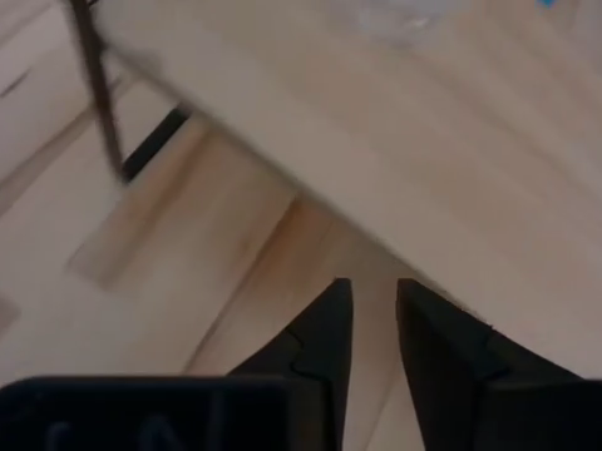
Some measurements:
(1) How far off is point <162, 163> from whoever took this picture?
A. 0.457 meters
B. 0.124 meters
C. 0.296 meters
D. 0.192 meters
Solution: C.
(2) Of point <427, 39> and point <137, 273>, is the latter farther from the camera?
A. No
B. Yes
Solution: B.
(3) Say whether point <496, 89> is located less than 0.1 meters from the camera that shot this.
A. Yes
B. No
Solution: B.
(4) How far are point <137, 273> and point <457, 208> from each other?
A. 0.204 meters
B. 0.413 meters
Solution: A.
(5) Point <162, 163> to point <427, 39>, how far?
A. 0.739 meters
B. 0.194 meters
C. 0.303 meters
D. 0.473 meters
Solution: B.
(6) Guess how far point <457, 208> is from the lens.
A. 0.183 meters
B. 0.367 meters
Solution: A.
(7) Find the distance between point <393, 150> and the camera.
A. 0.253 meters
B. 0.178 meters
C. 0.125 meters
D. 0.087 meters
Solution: B.
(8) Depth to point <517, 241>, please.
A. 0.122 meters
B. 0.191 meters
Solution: B.
